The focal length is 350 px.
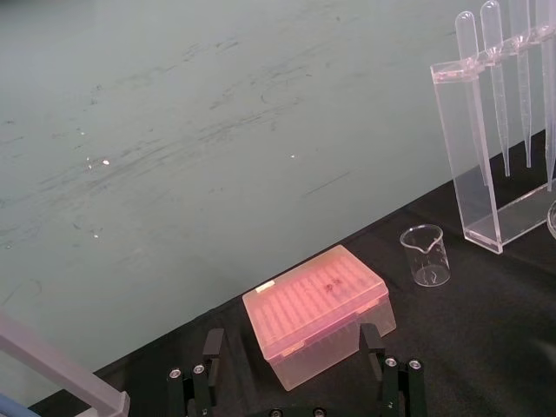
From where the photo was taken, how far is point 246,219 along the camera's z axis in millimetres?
693

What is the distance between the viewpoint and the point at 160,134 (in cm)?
59.6

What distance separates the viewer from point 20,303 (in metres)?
0.62

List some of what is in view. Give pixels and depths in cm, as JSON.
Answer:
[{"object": "pink box", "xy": [317, 308], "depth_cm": 30.5}]

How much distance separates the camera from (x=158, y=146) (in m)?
0.60

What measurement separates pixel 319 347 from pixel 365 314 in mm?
49

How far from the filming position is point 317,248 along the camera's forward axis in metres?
0.76

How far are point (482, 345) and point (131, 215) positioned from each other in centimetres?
56.4

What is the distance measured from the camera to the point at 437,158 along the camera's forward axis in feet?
2.58

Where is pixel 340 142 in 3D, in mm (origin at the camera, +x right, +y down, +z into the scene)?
(122, -134, 704)

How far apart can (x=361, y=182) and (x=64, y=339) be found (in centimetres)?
67.5

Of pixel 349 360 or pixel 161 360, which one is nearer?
pixel 349 360

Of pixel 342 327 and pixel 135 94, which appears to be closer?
pixel 342 327

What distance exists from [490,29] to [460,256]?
0.21 m

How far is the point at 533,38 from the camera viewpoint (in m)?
0.30

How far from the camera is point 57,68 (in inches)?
20.62

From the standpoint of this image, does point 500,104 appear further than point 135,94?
No

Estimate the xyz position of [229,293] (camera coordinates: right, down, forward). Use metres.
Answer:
(-0.108, 0.179, 0.729)
